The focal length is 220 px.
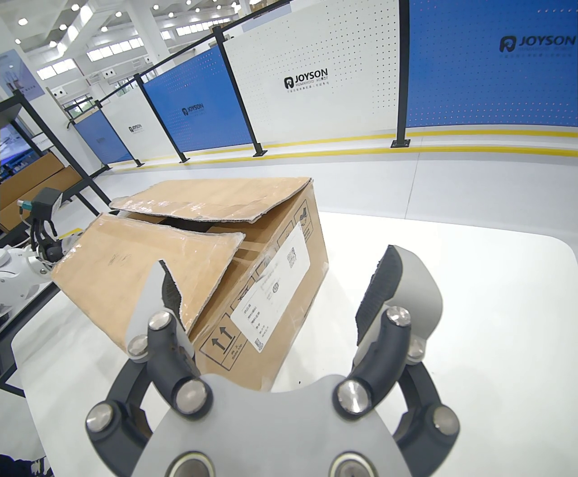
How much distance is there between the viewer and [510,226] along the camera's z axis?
99.7 centimetres

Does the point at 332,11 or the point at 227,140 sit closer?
the point at 332,11

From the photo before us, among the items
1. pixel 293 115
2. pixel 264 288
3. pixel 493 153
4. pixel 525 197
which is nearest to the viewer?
pixel 264 288

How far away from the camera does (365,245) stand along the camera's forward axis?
37.3 cm

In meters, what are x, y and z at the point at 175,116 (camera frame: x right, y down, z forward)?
(-1.386, -1.546, 2.665)

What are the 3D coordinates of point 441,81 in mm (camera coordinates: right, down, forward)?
(1089, -1116, 1439)

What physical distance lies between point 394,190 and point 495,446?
55.97 inches

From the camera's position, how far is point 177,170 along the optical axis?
9.543 feet

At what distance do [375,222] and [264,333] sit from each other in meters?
0.285

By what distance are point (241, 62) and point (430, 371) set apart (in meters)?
2.517

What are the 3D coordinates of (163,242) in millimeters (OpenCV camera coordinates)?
(-125, 3, 223)

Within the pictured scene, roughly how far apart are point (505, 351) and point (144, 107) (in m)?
3.786

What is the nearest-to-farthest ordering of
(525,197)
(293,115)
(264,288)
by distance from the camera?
(264,288)
(525,197)
(293,115)

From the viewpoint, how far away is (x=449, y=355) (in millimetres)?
236

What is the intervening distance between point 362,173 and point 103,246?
166.8cm

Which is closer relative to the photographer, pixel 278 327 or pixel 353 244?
pixel 278 327

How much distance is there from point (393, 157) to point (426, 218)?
28.96 inches

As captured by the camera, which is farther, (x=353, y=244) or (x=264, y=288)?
(x=353, y=244)

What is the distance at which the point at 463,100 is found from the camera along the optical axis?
1.453m

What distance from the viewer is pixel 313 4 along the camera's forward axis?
1436 mm

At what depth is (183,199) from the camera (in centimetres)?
28.2

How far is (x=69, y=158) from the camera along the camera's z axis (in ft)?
2.324

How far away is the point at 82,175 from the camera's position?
0.758 m
